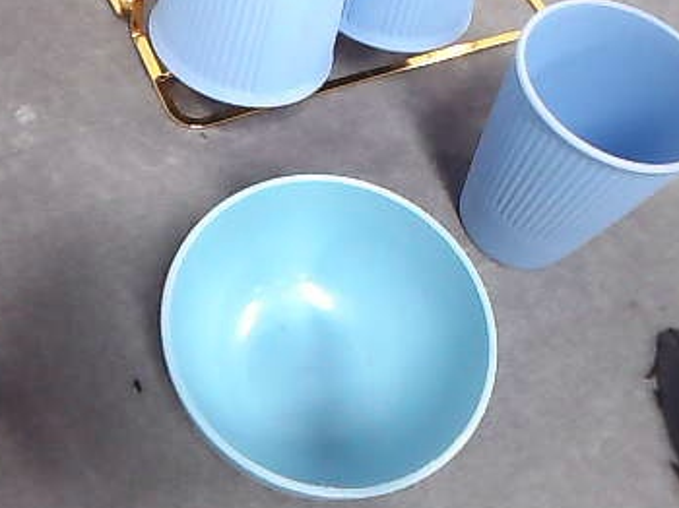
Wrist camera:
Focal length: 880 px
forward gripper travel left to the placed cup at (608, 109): 266mm
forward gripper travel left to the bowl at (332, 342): 202mm
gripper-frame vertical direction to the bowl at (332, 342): down
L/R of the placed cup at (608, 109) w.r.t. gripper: right
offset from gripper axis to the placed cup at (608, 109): 123mm right, then 49mm down
